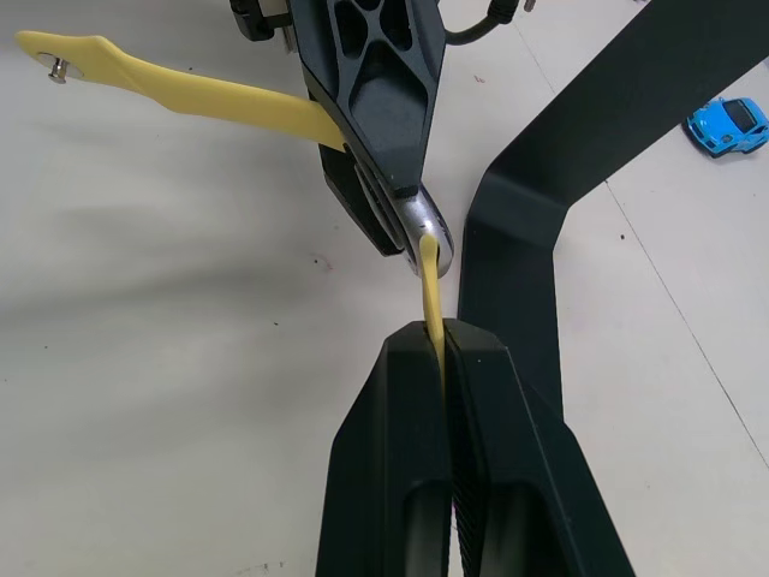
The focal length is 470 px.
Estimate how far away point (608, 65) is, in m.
0.173
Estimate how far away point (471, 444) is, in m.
0.063
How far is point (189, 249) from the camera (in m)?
0.172
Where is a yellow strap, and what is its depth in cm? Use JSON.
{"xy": [185, 93], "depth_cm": 10.3}
